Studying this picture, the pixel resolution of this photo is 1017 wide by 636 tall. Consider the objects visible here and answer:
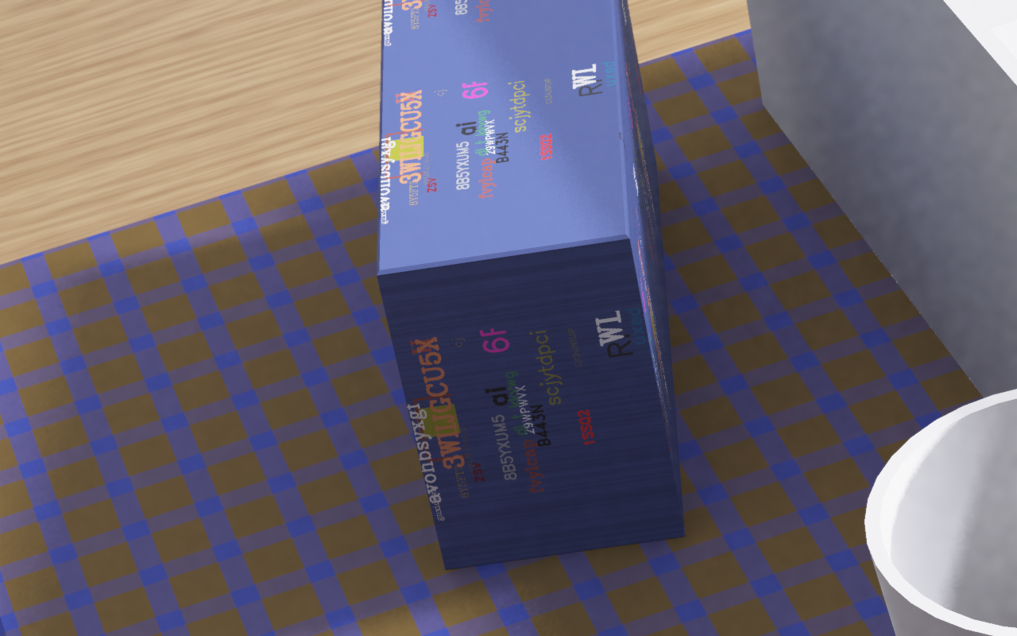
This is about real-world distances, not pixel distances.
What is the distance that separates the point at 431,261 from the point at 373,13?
4.835 feet

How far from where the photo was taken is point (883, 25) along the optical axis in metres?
0.983

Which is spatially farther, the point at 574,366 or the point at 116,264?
the point at 116,264

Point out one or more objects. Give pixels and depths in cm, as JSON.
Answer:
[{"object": "box", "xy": [527, 276], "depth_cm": 93.5}]

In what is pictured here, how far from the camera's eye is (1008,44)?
112.1cm

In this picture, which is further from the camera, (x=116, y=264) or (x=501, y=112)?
(x=116, y=264)

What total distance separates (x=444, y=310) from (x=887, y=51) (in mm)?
131

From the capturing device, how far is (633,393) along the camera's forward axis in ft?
3.134

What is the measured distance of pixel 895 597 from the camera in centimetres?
80.0

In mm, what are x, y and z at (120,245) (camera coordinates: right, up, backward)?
(-106, 20, -1121)

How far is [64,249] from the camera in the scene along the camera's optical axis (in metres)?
1.124

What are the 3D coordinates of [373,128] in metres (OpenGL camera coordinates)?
(-0.075, 0.106, -2.299)

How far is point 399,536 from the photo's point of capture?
100.0 centimetres

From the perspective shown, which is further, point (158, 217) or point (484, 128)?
point (158, 217)

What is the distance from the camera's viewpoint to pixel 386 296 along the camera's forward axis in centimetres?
93.7

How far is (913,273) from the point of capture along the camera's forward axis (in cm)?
103.0

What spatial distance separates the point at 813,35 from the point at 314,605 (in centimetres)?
19.8
